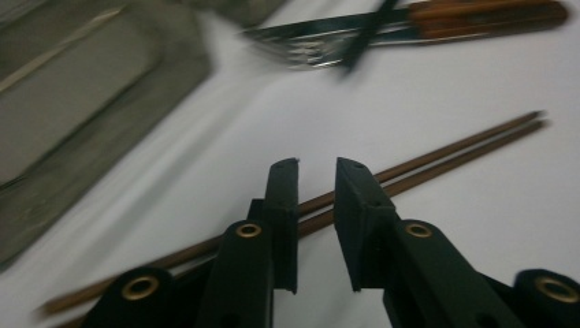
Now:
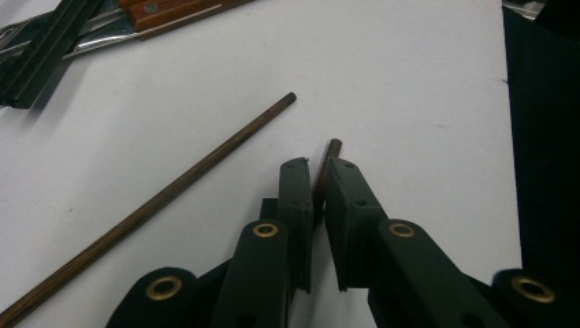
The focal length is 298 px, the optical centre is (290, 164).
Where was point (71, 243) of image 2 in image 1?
hidden
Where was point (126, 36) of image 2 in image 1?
[411, 40]
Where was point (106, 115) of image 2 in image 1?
[389, 93]
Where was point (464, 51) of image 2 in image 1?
out of view
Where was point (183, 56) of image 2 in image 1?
[448, 64]
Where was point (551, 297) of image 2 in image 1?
on the gripper
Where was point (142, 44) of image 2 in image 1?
[416, 49]
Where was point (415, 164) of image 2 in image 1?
out of view
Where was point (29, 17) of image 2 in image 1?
[336, 15]
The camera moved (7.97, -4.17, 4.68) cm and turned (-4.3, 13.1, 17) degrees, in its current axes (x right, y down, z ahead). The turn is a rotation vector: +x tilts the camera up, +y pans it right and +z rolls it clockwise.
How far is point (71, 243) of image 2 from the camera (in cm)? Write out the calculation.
Match in image 1: hidden, so can't triangulate
Depth ≈ 10.6 cm
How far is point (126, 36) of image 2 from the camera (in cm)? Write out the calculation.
Match in image 1: (411, 40)
Lens distortion: small
Corrected for the turn = (411, 40) rotated by (4.3, -13.1, -17) degrees = (298, 0)
Disparity in x = 298 - 126 = 172 px
Pixels from centre = 298 - 290 = 8 px
Depth = (focal length × move right - pixels from centre × move ahead) / disparity = (298 × 7.97 - 8 × 4.68) / 172 = (2375.06 - 37.44) / 172 = 2337.62 / 172 = 13.6 cm
